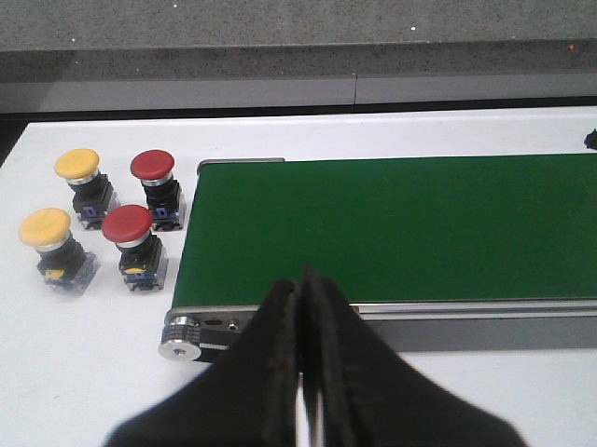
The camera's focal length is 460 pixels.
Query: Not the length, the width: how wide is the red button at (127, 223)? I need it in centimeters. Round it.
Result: 4 cm
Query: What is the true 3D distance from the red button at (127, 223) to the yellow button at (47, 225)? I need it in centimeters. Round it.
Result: 6 cm
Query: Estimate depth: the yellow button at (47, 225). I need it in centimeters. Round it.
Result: 36 cm
